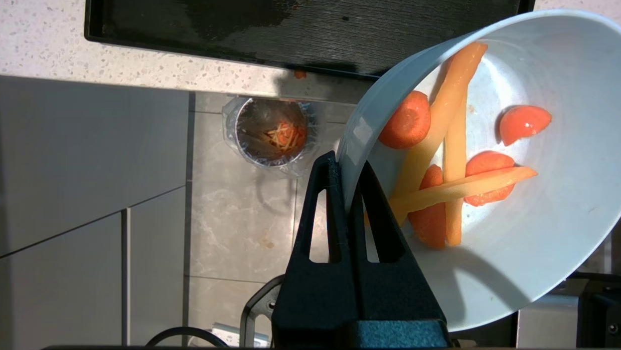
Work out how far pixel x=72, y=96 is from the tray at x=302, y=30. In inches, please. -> 18.4
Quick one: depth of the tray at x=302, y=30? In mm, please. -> 279
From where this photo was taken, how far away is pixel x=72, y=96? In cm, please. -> 53.9
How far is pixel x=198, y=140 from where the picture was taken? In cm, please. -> 112.9
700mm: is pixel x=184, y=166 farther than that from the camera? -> Yes
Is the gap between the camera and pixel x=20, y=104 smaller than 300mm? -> No
